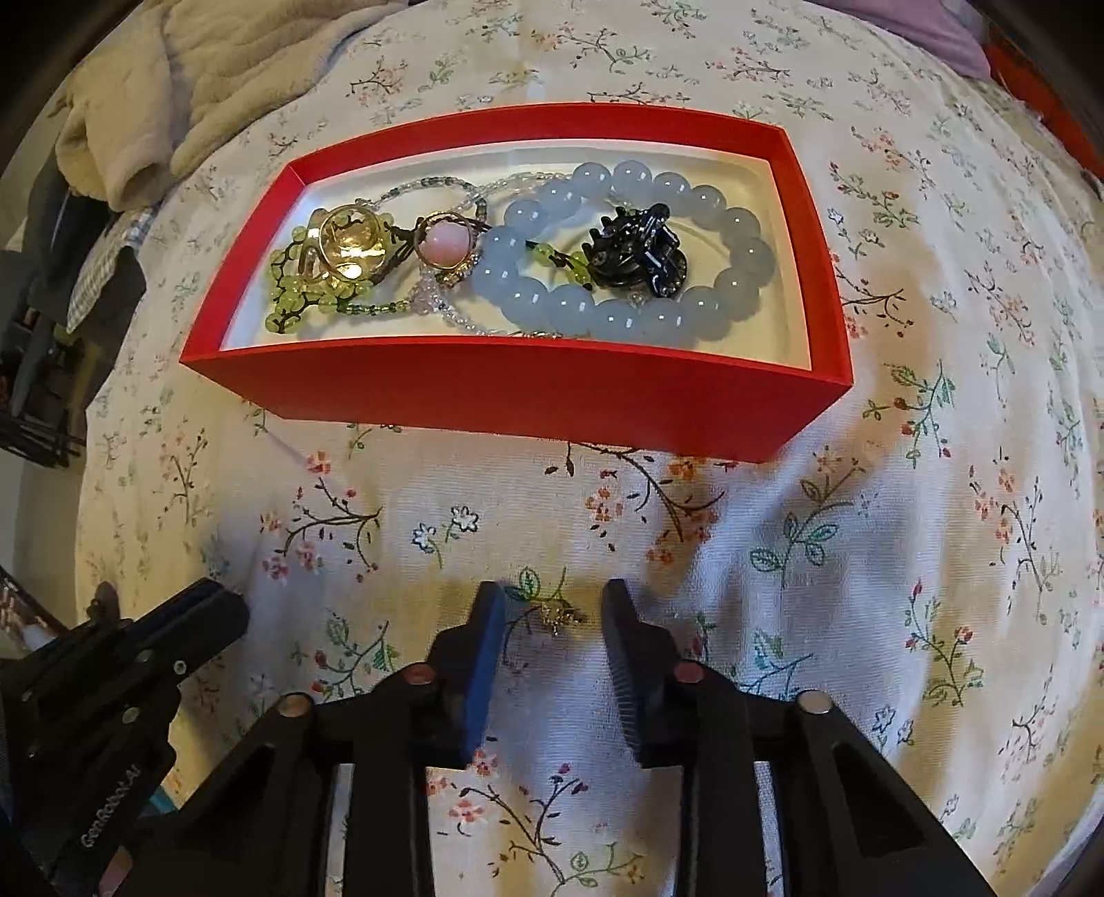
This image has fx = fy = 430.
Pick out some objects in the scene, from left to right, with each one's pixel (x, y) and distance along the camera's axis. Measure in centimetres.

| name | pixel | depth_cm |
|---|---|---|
| black hair claw clip | [631, 249] | 8.7 |
| red box | [683, 402] | 8.6 |
| light blue bead bracelet | [701, 312] | 9.1 |

